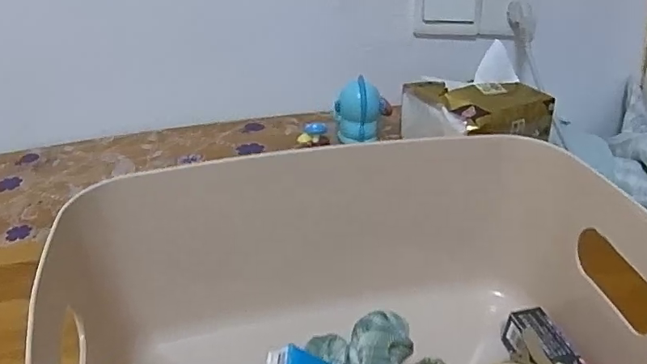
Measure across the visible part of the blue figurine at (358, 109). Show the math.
Real size ≈ 5.3 cm
Endpoints: (333, 109), (385, 109)
Size in the image = 385 - 333 = 52 px
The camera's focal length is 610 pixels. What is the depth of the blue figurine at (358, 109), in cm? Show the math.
Depth = focal length × real size / size in the image = 610 × 5.3 / 52 = 62.2 cm
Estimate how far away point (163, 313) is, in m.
0.369
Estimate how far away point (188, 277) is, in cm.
35.9
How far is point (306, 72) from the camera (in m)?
0.659
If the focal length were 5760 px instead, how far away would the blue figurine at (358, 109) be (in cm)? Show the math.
Depth = focal length × real size / size in the image = 5760 × 5.3 / 52 = 587.1 cm
